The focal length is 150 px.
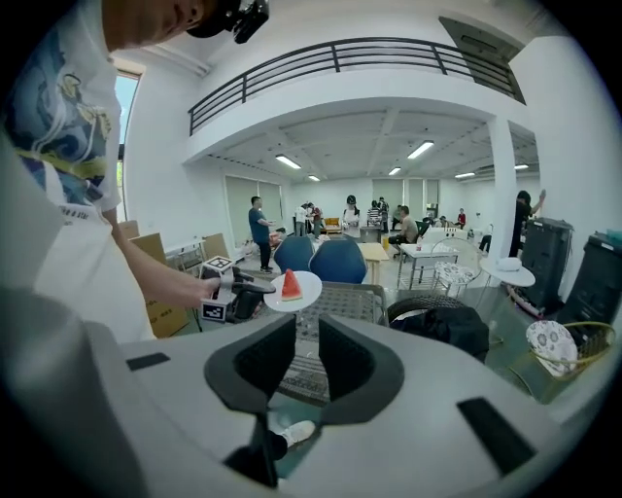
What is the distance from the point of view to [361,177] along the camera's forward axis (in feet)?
17.419

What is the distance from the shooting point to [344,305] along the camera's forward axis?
0.669m

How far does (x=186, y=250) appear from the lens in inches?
91.50

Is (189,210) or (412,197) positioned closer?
(189,210)

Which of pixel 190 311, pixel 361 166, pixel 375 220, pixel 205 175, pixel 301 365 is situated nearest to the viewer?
pixel 301 365

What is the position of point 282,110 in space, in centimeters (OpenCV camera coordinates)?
(-36.1, -180.8, 156.2)

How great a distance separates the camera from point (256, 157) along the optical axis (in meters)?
3.673

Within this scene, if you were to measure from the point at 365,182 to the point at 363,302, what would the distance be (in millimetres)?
5703

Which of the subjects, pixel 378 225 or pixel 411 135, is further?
pixel 378 225

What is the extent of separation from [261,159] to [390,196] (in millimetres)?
5118

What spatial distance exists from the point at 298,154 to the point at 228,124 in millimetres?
2202

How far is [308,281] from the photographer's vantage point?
39.8cm

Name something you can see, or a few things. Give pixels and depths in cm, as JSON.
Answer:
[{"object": "watermelon slice", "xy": [290, 285], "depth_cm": 35.4}]

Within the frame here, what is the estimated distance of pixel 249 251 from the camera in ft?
15.005

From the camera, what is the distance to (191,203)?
272.7cm

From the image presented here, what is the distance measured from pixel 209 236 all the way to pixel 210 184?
1334 mm

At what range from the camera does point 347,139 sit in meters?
2.903

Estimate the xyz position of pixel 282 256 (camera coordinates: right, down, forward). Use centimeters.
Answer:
(-27.7, 12.7, 149.9)
